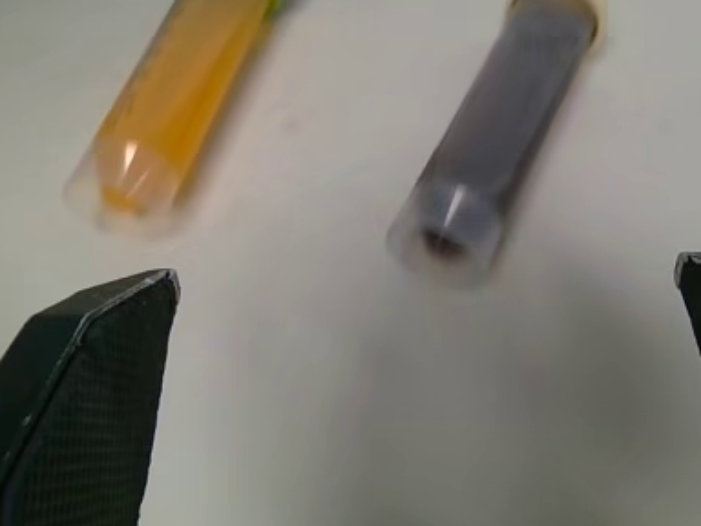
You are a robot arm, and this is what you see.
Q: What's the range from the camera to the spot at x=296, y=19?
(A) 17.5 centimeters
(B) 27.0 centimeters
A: B
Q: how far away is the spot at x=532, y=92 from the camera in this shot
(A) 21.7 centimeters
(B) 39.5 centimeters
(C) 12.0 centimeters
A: A
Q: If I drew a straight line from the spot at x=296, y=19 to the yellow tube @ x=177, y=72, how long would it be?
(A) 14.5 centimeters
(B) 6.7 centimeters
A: B
